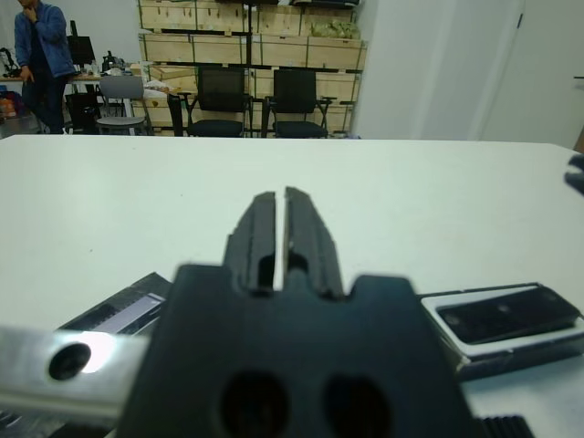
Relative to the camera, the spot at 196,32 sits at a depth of two hundred thirty-three centimetres.
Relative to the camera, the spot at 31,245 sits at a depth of twenty-four centimetres.
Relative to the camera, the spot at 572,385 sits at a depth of fifteen centimetres.
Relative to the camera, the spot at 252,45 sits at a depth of two hundred twenty-seven centimetres.
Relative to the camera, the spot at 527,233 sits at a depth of thirty centimetres.
